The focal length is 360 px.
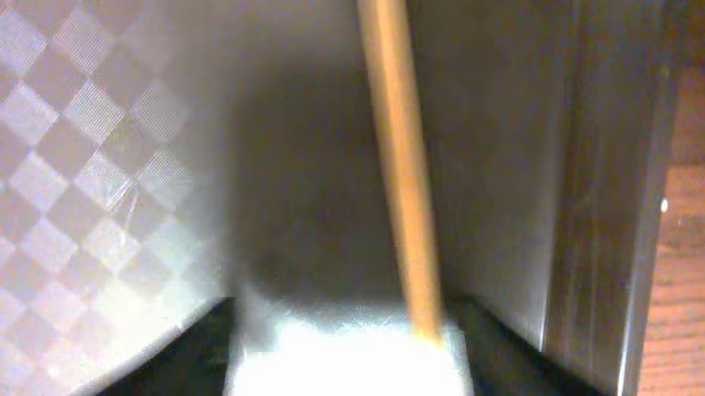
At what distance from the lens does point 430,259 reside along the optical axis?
0.100 meters

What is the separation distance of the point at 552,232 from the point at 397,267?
0.044 m

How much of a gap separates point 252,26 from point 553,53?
0.077m

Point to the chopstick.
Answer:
(399,165)

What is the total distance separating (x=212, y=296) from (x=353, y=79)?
7.4cm

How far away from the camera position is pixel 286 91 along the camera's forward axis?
94 mm

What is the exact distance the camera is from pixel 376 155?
96mm

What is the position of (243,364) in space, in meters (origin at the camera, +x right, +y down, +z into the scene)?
(-0.032, 0.051, 0.108)

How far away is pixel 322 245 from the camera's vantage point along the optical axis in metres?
0.101

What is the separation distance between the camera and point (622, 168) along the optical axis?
9.4cm

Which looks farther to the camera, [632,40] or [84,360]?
[84,360]

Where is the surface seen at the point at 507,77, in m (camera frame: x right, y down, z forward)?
(0.041, -0.031, 0.092)

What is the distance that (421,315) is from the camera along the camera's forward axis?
102 mm

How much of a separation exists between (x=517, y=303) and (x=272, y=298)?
0.071m

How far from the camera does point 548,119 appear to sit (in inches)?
3.68

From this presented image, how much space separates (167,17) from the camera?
3.59 inches
